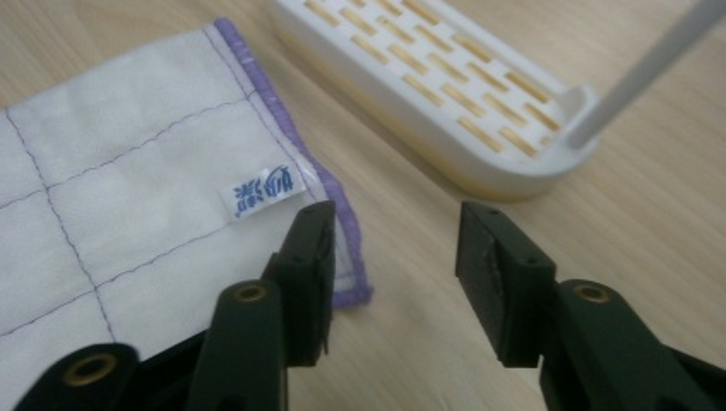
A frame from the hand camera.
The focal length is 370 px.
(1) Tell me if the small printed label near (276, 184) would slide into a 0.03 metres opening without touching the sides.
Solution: Yep.
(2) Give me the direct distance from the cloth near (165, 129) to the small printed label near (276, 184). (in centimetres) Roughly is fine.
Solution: Around 5 centimetres.
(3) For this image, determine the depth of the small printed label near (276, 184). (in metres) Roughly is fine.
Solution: Around 0.13 metres.
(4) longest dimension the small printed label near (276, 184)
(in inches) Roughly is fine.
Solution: Around 1 inch.
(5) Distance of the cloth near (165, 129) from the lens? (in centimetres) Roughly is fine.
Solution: Around 14 centimetres.
